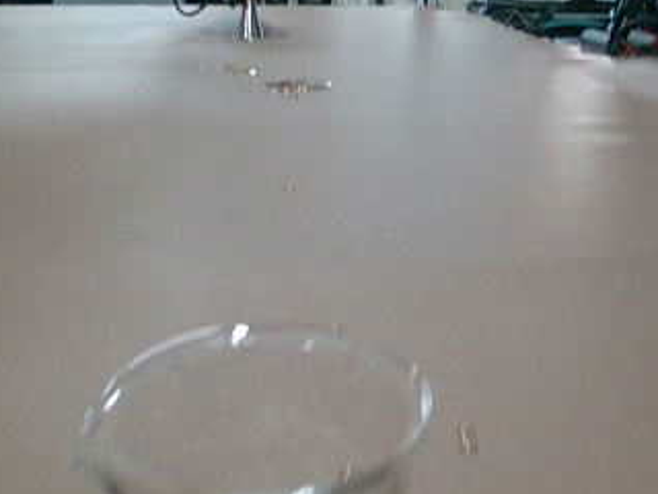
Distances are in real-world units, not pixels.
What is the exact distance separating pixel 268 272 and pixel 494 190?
16.9 centimetres

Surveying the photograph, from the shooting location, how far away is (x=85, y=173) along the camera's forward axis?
460 mm

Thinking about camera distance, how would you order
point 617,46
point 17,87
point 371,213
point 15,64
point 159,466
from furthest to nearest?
point 617,46 → point 15,64 → point 17,87 → point 371,213 → point 159,466

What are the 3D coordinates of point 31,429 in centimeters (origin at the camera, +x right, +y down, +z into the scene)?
(-8.0, 4.9, 21.7)

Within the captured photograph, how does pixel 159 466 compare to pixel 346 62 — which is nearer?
pixel 159 466

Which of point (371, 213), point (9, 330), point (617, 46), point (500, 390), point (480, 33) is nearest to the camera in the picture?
point (500, 390)

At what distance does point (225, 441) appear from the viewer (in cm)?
21.3

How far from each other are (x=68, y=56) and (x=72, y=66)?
0.083 metres

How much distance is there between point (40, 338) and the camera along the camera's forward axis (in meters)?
0.267

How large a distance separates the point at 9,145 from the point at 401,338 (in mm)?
357

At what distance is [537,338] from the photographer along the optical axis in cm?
27.1

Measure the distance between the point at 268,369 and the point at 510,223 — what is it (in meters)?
0.181

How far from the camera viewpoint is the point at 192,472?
7.87 inches

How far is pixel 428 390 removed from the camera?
239 mm

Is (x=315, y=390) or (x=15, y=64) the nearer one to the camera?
(x=315, y=390)

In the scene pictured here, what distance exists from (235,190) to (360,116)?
0.743 feet

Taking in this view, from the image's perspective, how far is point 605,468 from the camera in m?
0.202

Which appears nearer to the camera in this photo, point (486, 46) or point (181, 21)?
point (486, 46)

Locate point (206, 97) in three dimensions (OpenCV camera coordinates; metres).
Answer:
(-0.107, -0.131, 0.702)

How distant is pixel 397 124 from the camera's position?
601mm

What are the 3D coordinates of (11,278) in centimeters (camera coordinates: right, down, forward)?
(-12.4, 1.2, 31.4)

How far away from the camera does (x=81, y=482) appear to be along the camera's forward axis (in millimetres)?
196

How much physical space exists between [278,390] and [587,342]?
0.107m
